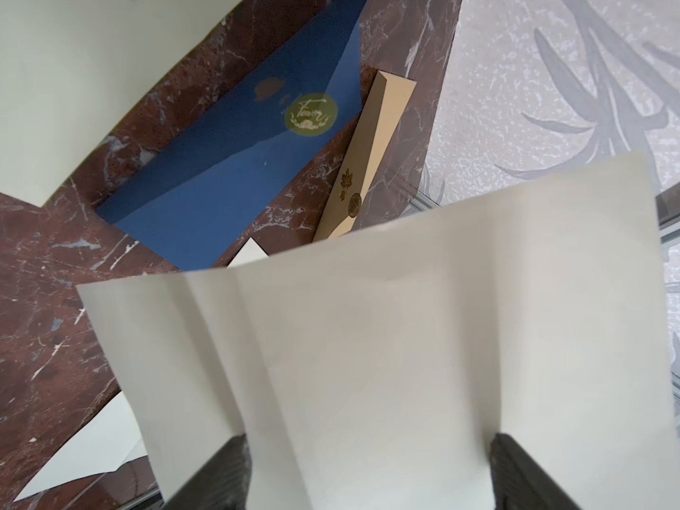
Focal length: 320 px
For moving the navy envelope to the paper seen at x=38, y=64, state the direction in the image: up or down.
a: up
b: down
a
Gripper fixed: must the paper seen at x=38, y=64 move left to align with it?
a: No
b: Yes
a
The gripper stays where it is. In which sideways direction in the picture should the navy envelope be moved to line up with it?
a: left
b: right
b
